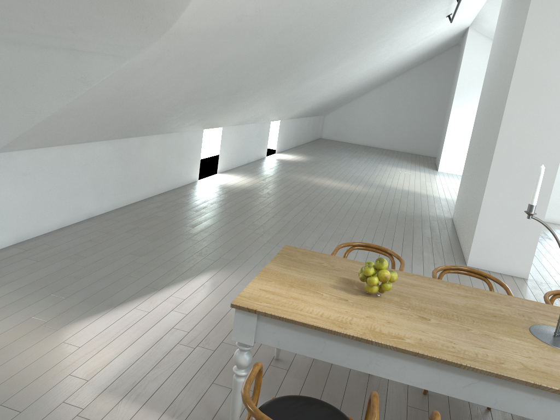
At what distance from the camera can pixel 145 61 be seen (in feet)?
12.7

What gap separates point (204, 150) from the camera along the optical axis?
23.1 m

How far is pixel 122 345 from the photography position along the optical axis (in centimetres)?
325

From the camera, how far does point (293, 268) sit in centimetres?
287

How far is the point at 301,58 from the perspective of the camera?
6.70 m

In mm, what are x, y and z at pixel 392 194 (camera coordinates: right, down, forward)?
(2285, -10, 9807)

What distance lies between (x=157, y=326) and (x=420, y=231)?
4.81m

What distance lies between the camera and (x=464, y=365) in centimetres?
206

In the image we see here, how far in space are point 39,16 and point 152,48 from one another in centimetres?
88

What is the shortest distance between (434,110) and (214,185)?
12.2m

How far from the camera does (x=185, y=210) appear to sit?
6615 mm

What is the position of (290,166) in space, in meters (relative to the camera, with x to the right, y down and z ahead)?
(0.25, -0.68, 11.46)

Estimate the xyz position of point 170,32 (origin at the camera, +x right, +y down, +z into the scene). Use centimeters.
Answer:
(-80, -119, 355)

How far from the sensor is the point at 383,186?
10.6 metres

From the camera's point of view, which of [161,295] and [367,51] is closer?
[161,295]

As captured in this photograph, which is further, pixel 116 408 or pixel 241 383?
pixel 116 408

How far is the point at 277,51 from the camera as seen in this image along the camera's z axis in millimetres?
5654

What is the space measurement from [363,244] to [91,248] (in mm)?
2729

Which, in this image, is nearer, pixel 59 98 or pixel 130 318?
pixel 130 318

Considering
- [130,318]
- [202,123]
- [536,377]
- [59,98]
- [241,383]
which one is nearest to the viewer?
[536,377]

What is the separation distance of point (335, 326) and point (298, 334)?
0.62 feet

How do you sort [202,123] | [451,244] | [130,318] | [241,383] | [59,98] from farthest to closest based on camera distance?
1. [202,123]
2. [451,244]
3. [59,98]
4. [130,318]
5. [241,383]

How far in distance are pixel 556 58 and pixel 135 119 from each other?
4.72 metres
